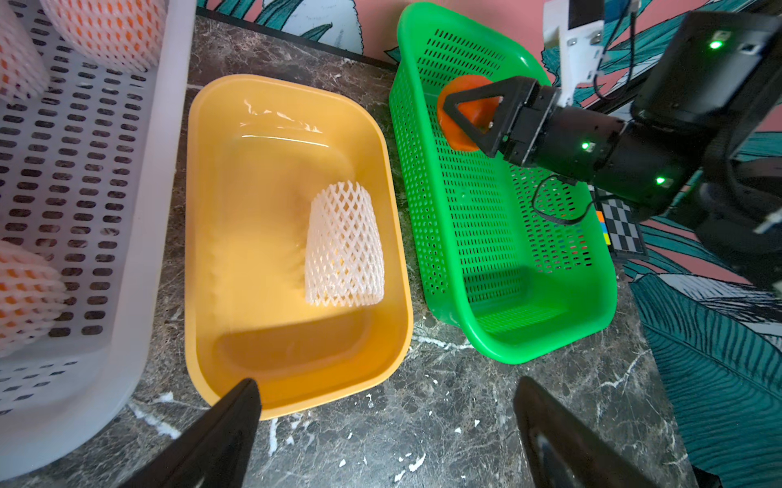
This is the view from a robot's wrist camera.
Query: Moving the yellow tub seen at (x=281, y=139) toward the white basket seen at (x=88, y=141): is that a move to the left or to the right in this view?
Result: Left
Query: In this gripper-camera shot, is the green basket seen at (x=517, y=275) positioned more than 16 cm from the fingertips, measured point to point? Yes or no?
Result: Yes
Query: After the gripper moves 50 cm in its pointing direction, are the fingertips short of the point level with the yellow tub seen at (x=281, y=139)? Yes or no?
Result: No
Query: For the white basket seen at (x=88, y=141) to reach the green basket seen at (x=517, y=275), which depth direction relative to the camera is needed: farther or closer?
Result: Farther
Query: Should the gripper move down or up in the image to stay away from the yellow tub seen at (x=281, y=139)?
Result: Down
